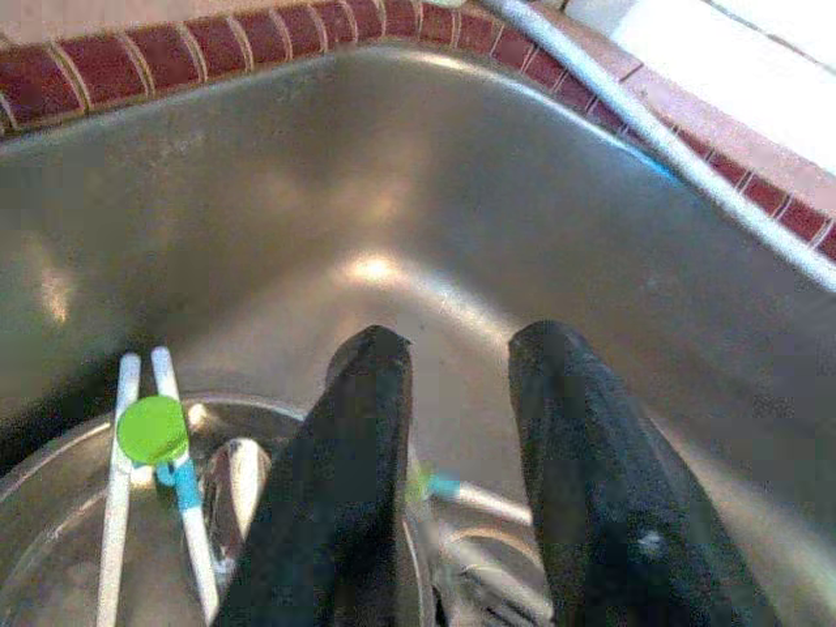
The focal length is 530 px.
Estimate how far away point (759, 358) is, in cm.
24.2
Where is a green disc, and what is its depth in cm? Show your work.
Pixel: (152, 434)
Edge pixels: (144, 399), (158, 463)
Size in the image = sqrt((158 - 144)^2 + (463 - 399)^2) = 66 px
Physical size: about 2.5 cm
Depth = focal length * physical size / size in the image = 530 * 2.5 / 66 = 20.1 cm
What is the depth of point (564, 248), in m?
0.264
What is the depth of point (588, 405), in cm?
6.9
